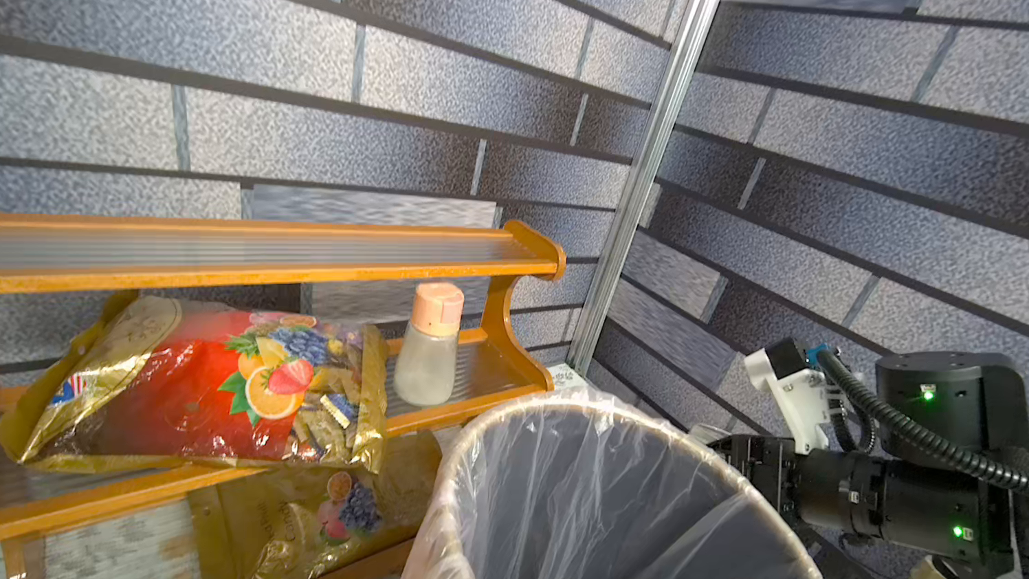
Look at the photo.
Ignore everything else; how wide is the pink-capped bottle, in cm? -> roughly 5.3cm
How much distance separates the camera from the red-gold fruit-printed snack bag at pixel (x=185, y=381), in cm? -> roughly 35.0cm
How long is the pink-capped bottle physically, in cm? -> roughly 12.2cm
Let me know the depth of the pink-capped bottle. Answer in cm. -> roughly 46.3cm
